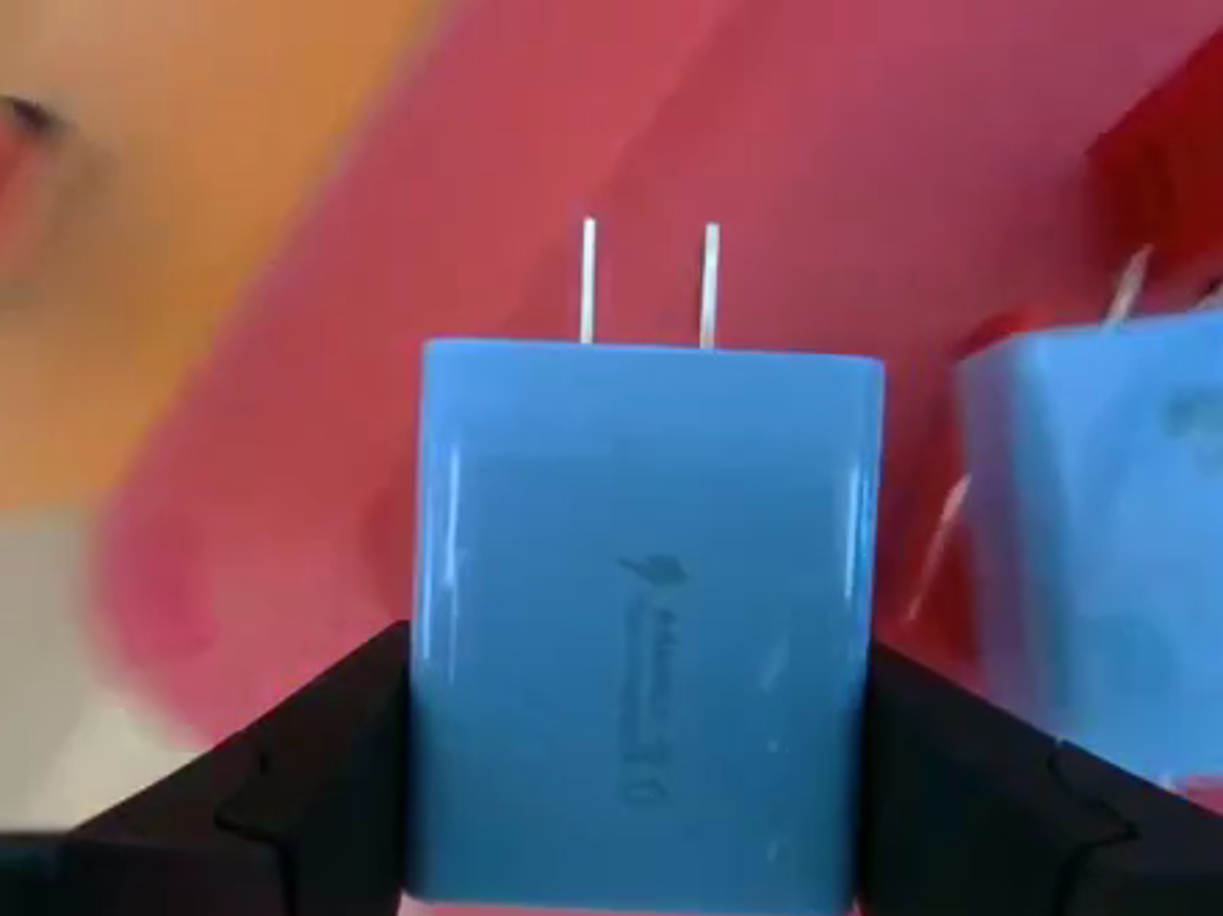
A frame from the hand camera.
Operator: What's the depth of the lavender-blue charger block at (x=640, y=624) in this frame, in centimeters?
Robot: 8.5cm
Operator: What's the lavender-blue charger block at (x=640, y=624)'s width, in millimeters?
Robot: 44mm
